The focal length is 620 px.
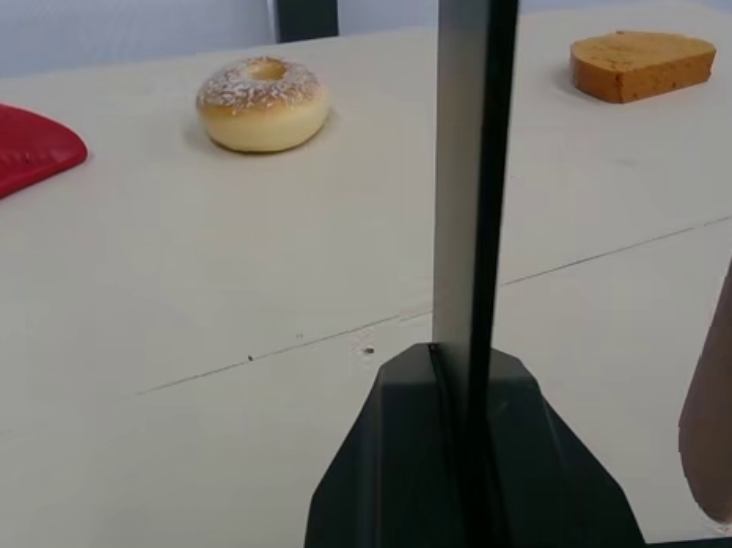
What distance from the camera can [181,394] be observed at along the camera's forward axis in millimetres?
215

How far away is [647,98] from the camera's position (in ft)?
1.506

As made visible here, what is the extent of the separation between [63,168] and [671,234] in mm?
340

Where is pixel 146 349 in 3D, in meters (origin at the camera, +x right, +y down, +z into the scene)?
(-0.083, 0.029, 0.236)

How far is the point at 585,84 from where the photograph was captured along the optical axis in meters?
0.468

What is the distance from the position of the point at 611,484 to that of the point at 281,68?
1.319ft

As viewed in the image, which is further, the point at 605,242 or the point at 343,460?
the point at 605,242

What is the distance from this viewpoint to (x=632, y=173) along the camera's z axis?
1.151 ft

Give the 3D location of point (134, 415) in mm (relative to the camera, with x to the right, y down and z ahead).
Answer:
(-78, 47, 208)

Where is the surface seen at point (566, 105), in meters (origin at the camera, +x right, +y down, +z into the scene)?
(0.145, -0.122, 0.445)

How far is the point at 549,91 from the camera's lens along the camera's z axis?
1.550 ft

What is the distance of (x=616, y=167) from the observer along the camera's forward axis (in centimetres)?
35.7

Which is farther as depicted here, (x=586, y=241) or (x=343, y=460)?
(x=586, y=241)

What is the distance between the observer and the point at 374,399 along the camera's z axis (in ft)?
0.246

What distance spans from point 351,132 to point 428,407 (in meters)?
0.357

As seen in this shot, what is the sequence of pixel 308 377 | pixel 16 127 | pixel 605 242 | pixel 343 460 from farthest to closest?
pixel 16 127 → pixel 605 242 → pixel 308 377 → pixel 343 460

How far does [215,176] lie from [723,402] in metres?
0.323

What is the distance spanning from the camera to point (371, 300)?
0.254 metres

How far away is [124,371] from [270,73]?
261mm

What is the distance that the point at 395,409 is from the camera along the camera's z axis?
7.2 cm

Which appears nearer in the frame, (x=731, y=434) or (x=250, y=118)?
(x=731, y=434)

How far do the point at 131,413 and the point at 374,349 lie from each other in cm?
8.6

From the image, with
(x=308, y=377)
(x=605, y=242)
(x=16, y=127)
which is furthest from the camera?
(x=16, y=127)
